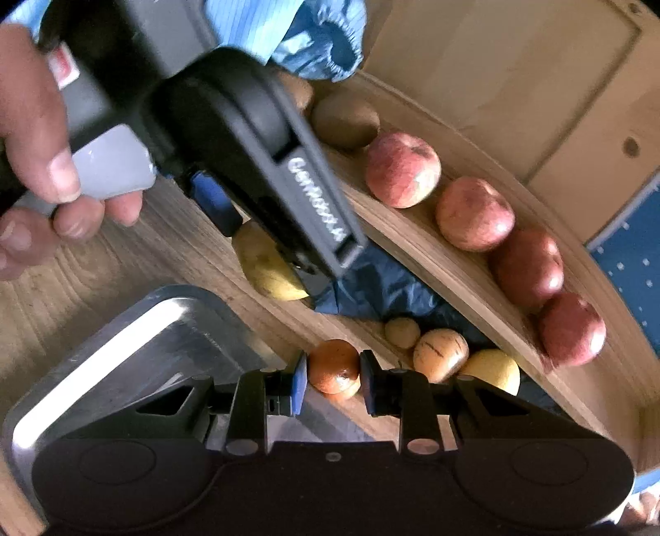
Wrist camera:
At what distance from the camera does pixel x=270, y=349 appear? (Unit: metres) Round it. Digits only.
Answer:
0.20
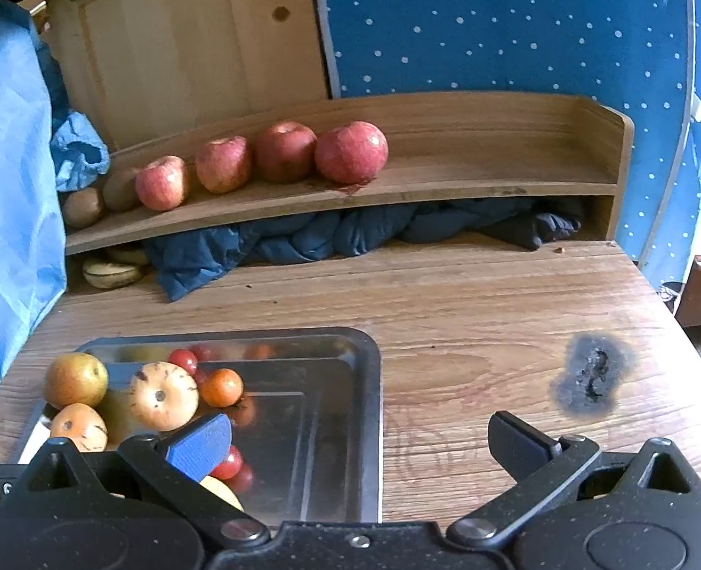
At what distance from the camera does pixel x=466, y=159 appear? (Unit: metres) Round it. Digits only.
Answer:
0.40
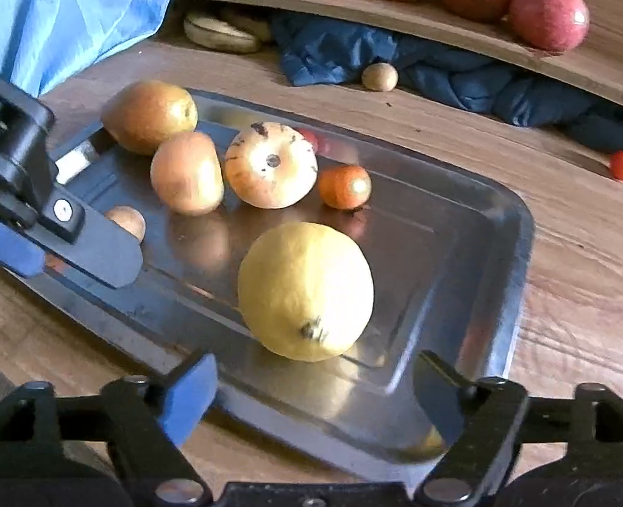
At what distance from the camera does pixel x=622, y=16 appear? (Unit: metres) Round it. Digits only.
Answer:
0.32
